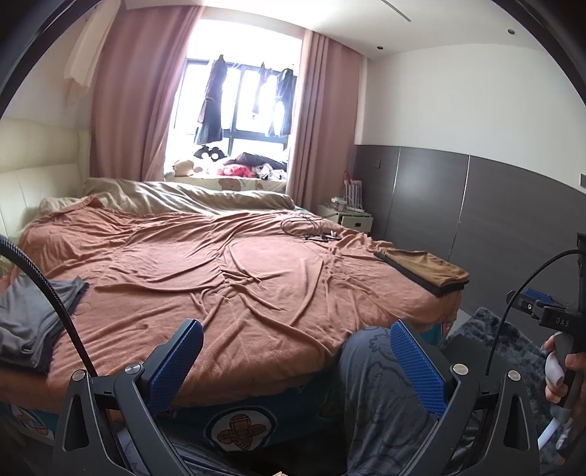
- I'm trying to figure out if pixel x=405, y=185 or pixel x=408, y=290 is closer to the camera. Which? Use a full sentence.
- Between pixel x=408, y=290 and pixel x=405, y=185, the nearer to the camera turns out to be pixel x=408, y=290.
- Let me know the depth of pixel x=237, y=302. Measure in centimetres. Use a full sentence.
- The depth of pixel x=237, y=302 is 49.7 cm.
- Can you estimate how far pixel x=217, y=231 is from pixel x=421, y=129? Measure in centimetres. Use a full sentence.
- The vector from pixel x=421, y=129 to pixel x=217, y=231 has a length of 181.2 cm.
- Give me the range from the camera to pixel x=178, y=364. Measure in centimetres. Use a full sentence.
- Pixel x=178, y=364 sits 8.5 cm from the camera.
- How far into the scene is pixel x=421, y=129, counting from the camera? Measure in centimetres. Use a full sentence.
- The photo places pixel x=421, y=129 at a depth of 150.4 cm.
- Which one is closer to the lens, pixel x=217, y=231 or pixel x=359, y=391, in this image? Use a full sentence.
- Comparing pixel x=217, y=231 with pixel x=359, y=391, the nearer to the camera is pixel x=359, y=391.
